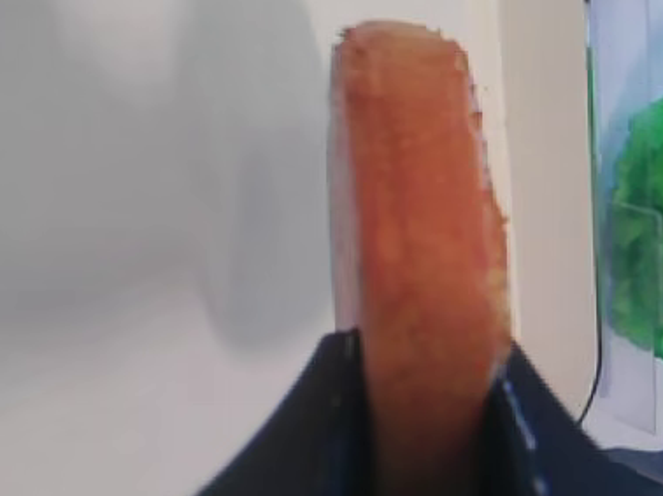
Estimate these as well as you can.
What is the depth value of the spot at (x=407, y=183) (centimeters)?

It's roughly 9.2 centimeters from the lens.

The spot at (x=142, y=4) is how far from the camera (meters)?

I'd estimate 0.178 meters.

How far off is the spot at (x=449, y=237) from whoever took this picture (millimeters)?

The depth is 90 millimeters.

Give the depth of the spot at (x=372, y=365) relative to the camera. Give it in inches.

I'd say 3.6 inches.

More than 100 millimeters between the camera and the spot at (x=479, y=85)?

yes

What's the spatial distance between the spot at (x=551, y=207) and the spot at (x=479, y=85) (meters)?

They're about 0.042 meters apart.

